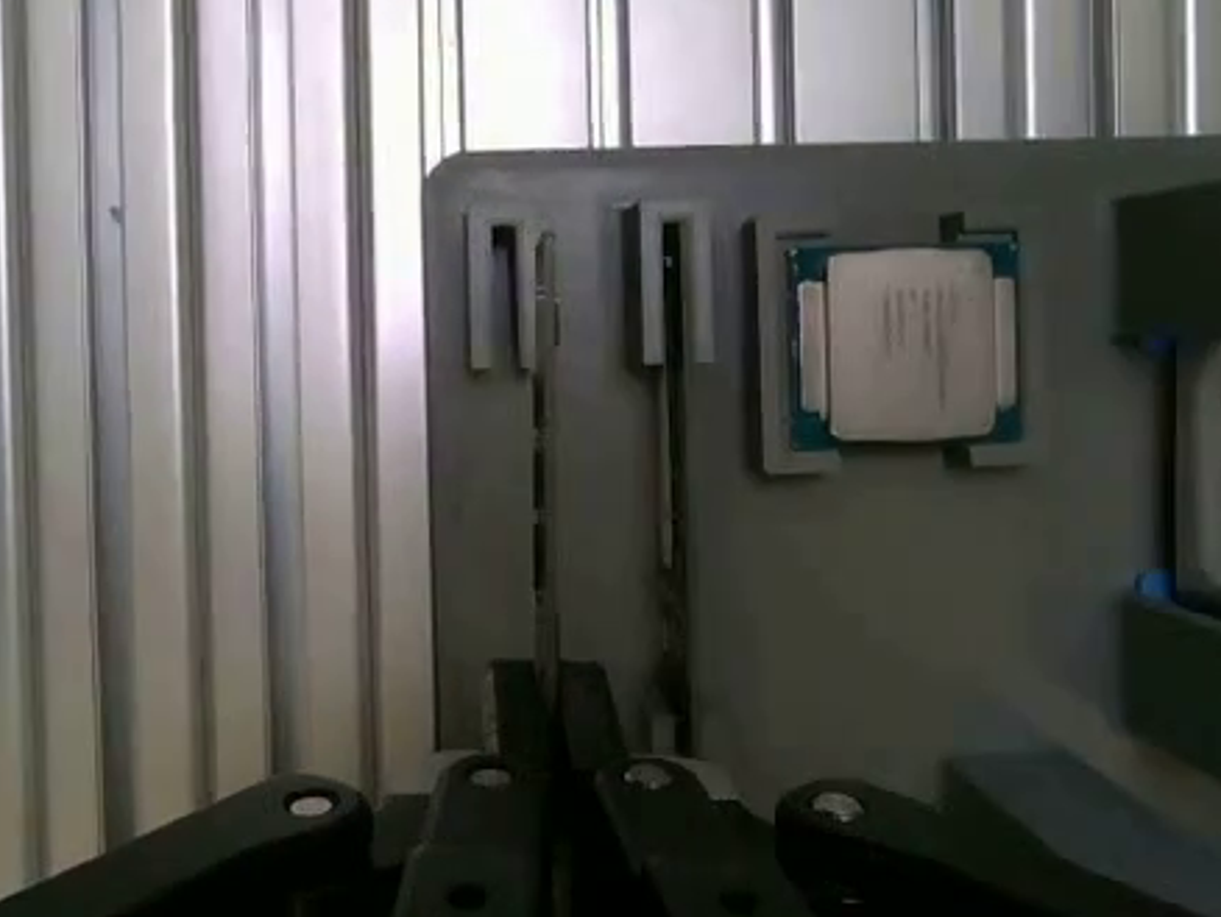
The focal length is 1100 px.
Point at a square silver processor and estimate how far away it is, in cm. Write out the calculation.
Location: (904, 330)
Edge pixels: (798, 345), (1016, 345)
Apparent span = 1016 − 798 = 218 px
Real span ≈ 4.9 cm
Depth = focal length × real span ÷ apparent span = 1100 × 4.9 ÷ 218 = 24.7 cm
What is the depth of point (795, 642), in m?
0.25
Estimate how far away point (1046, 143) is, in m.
0.26
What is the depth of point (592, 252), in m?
0.25
